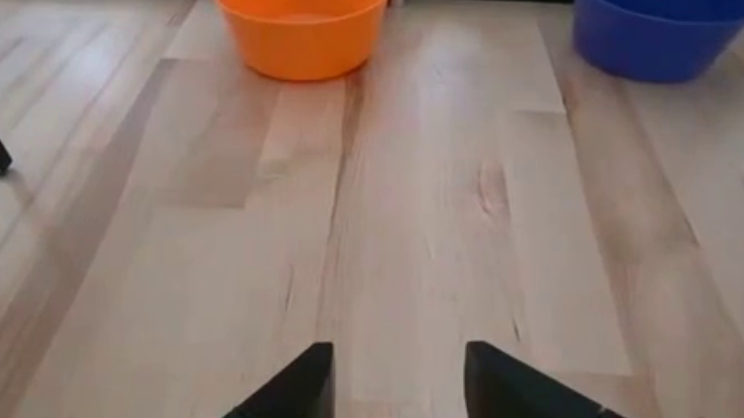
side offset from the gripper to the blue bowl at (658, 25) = right: 18 cm
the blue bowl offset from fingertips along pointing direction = 27 cm
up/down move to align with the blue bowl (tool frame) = up: 9 cm
